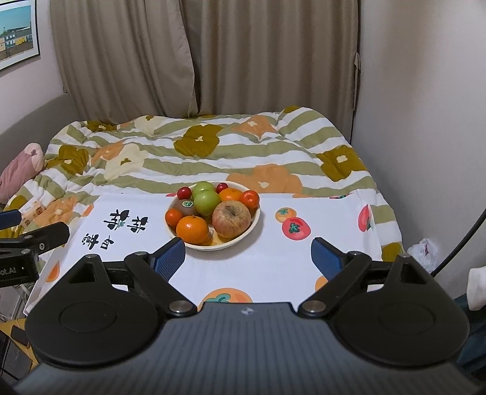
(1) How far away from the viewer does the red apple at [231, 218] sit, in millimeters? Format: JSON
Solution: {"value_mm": 399}
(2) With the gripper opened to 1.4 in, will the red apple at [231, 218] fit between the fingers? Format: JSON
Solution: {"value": false}
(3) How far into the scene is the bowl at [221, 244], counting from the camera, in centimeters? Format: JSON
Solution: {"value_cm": 38.9}
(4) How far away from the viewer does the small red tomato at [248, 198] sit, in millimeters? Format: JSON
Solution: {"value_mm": 448}
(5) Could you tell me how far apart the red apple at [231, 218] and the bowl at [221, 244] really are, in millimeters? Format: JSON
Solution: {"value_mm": 50}
